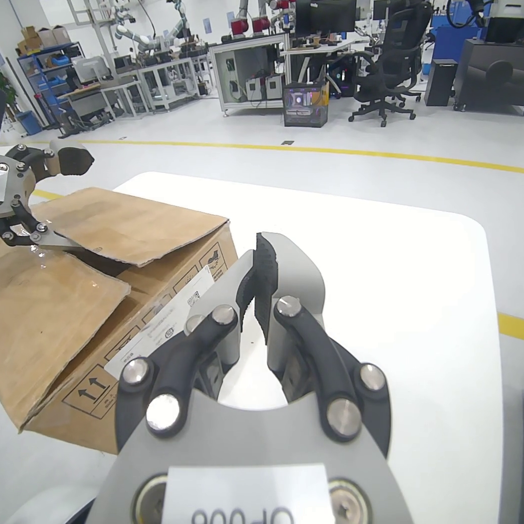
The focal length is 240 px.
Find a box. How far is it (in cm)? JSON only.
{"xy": [65, 314], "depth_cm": 20.3}
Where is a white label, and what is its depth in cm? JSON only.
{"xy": [171, 318], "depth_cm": 23.7}
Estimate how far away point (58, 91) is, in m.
4.278
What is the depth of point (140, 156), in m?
2.864
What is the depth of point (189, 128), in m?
3.417
